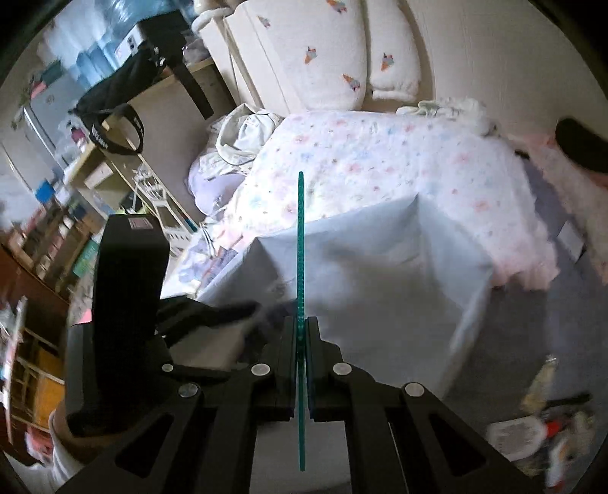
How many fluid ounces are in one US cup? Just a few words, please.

8 fluid ounces

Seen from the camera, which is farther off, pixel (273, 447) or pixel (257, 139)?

pixel (257, 139)

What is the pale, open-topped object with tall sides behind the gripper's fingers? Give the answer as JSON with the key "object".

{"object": "bin"}

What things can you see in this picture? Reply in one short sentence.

I can see a black gripper, a thin green strip, a pale open bin, patterned bedding, a dark strap and a cluttered shelf area.

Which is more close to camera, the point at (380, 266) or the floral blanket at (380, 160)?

point at (380, 266)

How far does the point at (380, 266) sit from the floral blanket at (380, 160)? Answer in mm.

224

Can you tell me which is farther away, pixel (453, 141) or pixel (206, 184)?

pixel (206, 184)

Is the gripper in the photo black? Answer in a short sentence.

Yes, the gripper is black.

